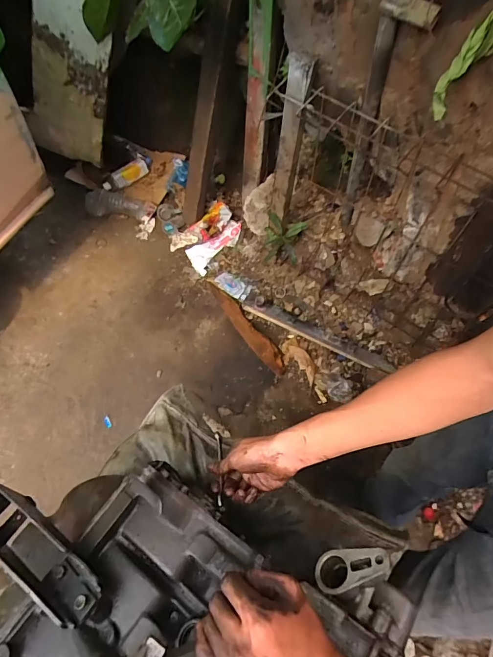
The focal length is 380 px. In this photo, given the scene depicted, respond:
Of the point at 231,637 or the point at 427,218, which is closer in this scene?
the point at 231,637

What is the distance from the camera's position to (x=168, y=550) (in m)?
0.45

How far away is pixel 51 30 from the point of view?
1337 mm

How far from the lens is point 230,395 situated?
49.68 inches

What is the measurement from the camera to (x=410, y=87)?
0.77 meters

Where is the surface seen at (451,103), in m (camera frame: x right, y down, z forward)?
(0.389, -0.427, 0.724)

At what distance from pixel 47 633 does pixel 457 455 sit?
2.141 ft

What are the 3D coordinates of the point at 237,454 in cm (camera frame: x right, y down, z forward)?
(-1.1, 16.6, 50.1)

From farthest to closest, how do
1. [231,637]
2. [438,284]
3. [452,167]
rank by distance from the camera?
[438,284] > [452,167] > [231,637]

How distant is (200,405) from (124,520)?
758mm

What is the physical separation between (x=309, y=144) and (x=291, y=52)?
38.7 centimetres

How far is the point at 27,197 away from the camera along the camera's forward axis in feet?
3.64

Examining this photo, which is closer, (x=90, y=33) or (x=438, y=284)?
(x=438, y=284)

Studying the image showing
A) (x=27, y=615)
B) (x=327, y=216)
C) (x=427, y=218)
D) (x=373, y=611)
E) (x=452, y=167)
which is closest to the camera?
(x=373, y=611)

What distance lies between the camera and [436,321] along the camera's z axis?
1174 millimetres

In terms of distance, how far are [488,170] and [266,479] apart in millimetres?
740

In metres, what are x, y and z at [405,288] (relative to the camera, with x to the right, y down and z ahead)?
(0.508, -0.128, 1.222)

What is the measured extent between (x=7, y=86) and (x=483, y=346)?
1.08 metres

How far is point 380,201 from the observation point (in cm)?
109.6

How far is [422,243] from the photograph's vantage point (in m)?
1.05

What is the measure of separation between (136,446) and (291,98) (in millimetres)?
831

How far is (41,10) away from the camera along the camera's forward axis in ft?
4.22
